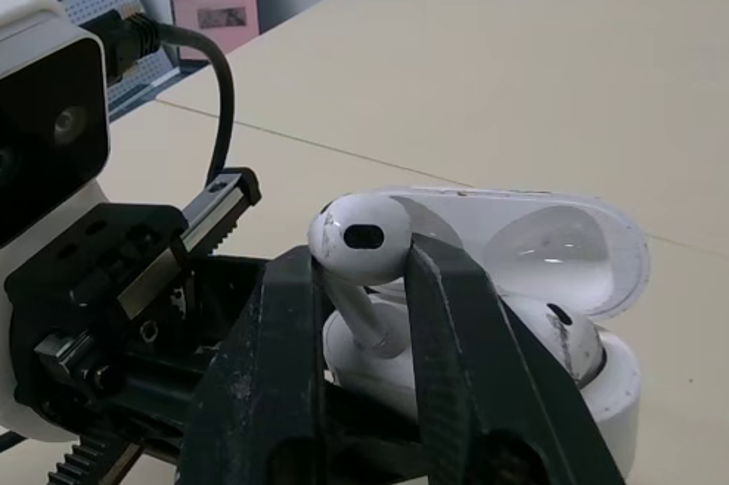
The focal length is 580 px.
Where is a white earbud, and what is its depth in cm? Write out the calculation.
Location: (360, 236)
Edge pixels: (360, 195), (360, 345)
Size in pixels = 345 - 195 = 150 px
Physical size ≈ 2.7 cm
Distance from the camera = focal length · physical size / size in pixels = 580 · 2.7 / 150 = 10.4 cm
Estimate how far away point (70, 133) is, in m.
0.133
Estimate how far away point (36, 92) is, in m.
0.119
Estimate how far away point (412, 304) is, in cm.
8.8
